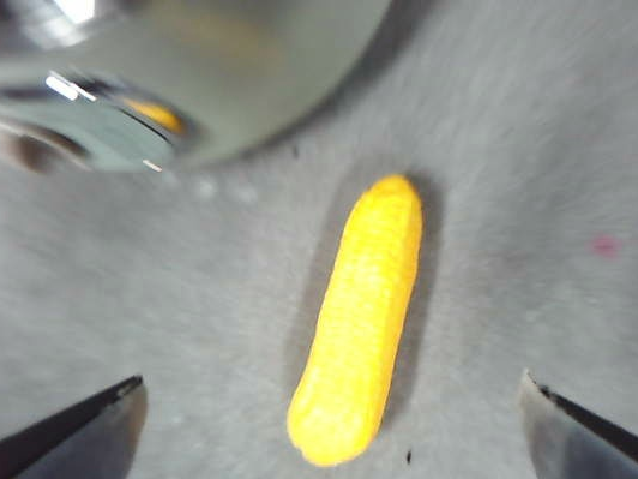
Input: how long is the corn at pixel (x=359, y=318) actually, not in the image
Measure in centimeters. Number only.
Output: 14.0
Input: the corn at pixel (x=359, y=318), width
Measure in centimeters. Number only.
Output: 4.0
